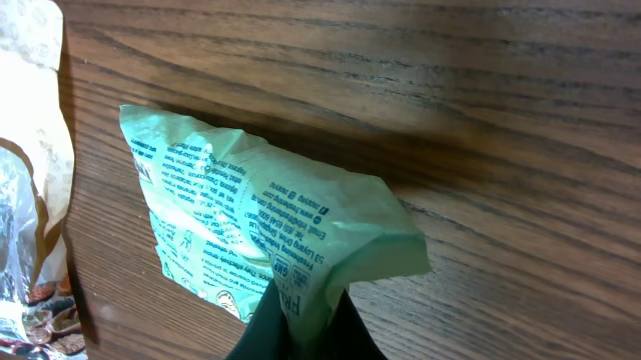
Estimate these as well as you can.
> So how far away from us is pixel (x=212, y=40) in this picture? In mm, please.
It's about 117 mm away.
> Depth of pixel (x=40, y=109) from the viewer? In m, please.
0.150 m from the camera.
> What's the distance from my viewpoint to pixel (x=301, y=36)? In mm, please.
I'd say 106 mm.
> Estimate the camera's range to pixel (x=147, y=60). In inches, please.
The camera is 5.1 in from pixel (x=147, y=60).
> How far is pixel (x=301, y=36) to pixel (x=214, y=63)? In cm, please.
Straight line: 3.6 cm.
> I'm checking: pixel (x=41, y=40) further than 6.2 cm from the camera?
Yes
